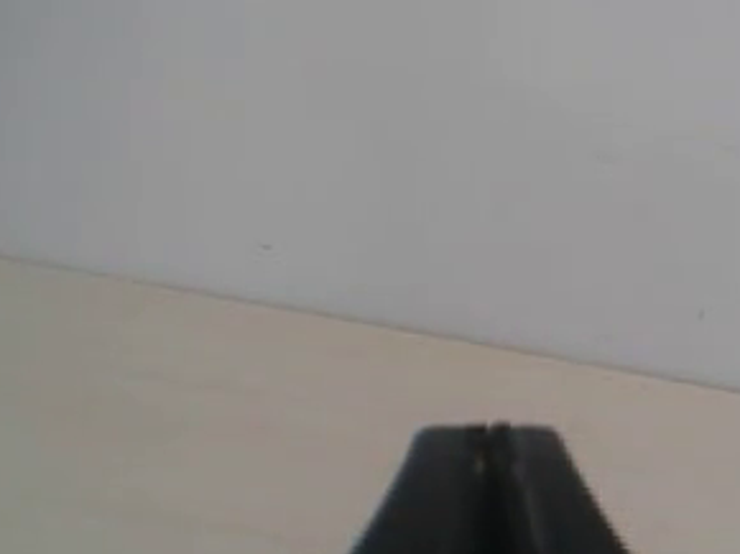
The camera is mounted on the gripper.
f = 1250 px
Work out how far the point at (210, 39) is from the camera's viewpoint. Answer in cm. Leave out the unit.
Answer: 64.7
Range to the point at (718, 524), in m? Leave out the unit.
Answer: 0.588
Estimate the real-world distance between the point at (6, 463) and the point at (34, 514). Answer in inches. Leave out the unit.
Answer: 1.4
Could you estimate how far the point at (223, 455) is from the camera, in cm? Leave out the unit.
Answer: 57.3
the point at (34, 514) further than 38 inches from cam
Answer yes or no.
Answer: No
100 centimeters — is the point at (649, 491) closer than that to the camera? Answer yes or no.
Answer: Yes
